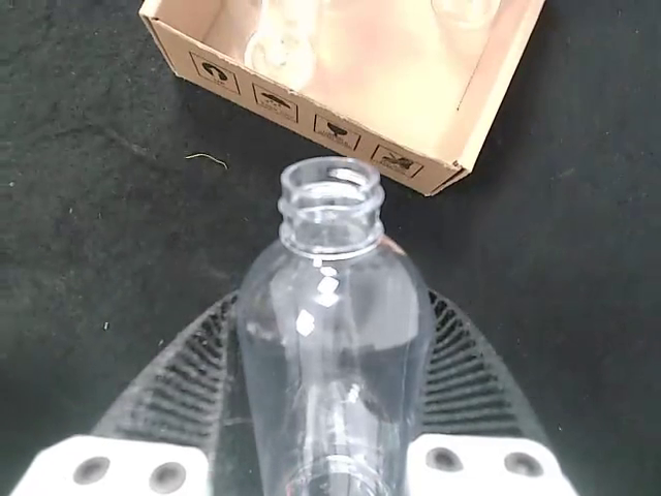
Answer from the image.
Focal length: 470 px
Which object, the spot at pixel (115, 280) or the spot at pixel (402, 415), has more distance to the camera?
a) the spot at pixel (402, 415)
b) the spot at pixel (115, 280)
b
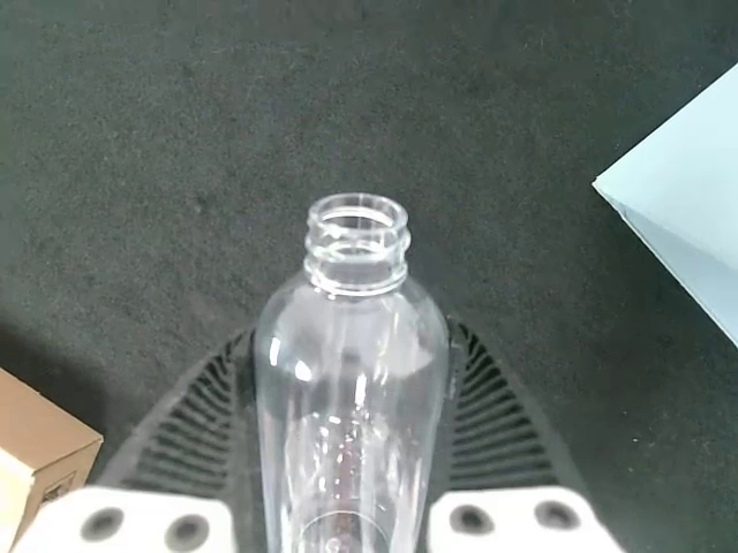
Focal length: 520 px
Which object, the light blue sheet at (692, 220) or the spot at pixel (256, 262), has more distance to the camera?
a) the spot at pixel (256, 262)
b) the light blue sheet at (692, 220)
a
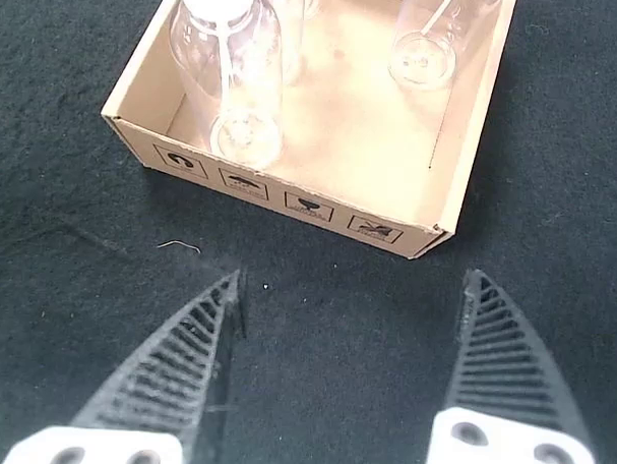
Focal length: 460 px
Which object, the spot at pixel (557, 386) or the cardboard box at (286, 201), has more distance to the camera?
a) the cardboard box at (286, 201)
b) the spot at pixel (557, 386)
a
